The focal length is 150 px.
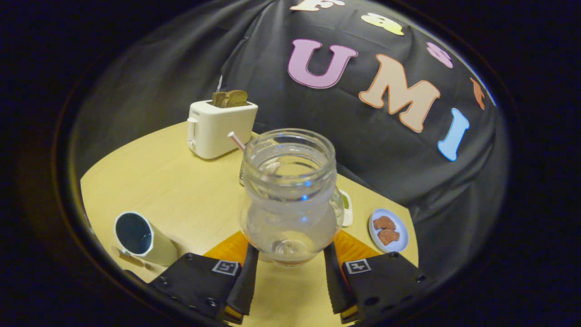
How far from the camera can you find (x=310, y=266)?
22.2cm

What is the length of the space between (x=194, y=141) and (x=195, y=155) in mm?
56

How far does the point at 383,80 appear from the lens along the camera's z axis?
0.416 meters

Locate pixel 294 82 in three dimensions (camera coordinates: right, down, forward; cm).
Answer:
(0.2, -47.3, 60.0)

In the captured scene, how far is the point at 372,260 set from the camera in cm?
6.5

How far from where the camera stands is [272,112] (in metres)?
0.734

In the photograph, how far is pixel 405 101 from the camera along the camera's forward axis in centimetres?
42.2

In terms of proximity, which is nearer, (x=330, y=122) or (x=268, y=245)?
(x=268, y=245)

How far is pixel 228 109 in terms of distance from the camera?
13.28 inches

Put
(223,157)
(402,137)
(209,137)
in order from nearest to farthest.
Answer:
(209,137) → (223,157) → (402,137)

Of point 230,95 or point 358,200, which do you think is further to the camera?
point 358,200

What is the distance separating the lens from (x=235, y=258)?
7.9 centimetres

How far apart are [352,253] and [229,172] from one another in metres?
0.363

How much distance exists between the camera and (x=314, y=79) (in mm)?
552

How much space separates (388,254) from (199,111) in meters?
0.435

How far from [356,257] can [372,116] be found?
63.3 cm

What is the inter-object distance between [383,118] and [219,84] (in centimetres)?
94.2

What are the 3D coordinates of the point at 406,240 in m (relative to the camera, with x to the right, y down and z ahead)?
(0.350, 0.256, 0.314)

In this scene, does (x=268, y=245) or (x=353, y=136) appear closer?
(x=268, y=245)

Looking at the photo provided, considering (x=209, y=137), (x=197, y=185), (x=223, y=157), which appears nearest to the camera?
(x=197, y=185)

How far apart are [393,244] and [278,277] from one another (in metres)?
0.328

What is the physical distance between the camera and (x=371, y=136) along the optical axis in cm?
57.8

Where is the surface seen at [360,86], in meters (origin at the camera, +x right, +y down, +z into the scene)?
(0.273, -0.389, 0.481)
